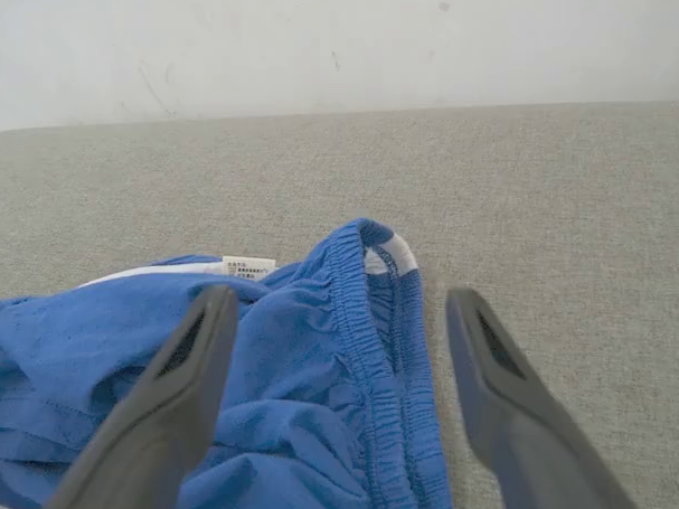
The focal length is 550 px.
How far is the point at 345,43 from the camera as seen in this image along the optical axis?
0.59 m

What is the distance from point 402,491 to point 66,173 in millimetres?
423

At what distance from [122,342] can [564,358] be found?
7.56 inches

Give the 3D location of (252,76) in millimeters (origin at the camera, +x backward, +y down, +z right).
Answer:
(-652, -212, -104)

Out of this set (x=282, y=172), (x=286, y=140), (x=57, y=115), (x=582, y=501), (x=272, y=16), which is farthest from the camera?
(x=57, y=115)

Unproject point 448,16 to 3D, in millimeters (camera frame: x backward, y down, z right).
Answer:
(-539, -237, 108)

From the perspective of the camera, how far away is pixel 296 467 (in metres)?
0.20

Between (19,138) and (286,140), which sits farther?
(19,138)

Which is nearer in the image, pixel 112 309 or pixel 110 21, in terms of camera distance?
pixel 112 309

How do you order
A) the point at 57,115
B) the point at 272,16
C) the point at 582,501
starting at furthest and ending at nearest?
1. the point at 57,115
2. the point at 272,16
3. the point at 582,501

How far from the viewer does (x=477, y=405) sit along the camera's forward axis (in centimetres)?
8.8

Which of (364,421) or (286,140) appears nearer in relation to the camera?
(364,421)

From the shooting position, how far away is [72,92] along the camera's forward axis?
0.75 m

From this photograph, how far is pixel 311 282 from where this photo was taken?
257mm

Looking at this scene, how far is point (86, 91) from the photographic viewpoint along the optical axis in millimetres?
745

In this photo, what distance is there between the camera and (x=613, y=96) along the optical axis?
0.55 metres

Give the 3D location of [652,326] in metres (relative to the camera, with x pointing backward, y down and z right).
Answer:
(-0.253, 0.033, 0.144)

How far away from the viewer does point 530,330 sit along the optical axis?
264 millimetres

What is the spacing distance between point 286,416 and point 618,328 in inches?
6.22

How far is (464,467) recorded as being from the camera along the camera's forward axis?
22.5 cm

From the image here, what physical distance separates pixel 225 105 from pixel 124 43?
5.61 inches

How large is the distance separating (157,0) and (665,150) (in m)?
0.54

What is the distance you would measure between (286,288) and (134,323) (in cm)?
6.7
